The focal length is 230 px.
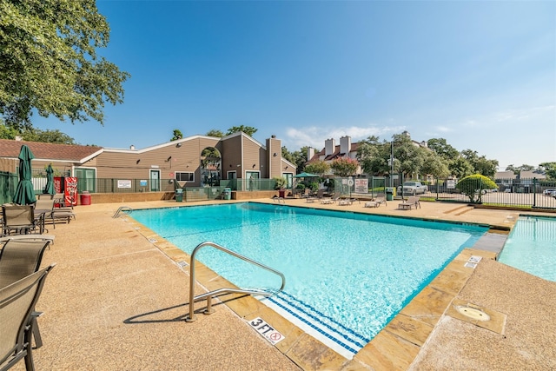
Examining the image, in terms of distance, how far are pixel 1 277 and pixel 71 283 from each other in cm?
167

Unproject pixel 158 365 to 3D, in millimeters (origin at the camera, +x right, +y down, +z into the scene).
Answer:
(-992, 1494, 1885)

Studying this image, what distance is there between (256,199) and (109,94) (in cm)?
1242

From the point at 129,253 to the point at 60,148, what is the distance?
23215 mm

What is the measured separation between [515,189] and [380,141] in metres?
17.5

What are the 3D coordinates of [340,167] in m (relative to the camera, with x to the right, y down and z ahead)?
(8.25, -2.39, 29.72)

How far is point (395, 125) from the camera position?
3016cm

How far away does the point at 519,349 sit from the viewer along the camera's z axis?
2070 millimetres

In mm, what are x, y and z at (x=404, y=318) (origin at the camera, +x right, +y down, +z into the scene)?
(1433, 1507, 2572)

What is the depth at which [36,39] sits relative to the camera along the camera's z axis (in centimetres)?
603

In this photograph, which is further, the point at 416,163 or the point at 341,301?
the point at 416,163

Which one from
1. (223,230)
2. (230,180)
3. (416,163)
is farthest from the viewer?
(416,163)

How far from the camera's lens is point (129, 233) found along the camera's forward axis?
6.86 metres

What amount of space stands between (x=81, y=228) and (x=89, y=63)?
36.1ft

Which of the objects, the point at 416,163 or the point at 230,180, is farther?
the point at 416,163

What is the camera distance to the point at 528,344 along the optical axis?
2.14 meters

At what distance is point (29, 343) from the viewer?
4.98 ft

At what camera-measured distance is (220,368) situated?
1.83 metres

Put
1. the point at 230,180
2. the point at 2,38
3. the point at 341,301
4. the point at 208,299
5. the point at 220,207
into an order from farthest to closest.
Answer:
1. the point at 230,180
2. the point at 220,207
3. the point at 2,38
4. the point at 341,301
5. the point at 208,299

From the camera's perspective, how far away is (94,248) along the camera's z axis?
5.35 meters

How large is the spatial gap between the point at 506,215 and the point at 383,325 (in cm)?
1126

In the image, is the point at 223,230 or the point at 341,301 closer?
the point at 341,301

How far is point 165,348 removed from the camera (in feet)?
6.82
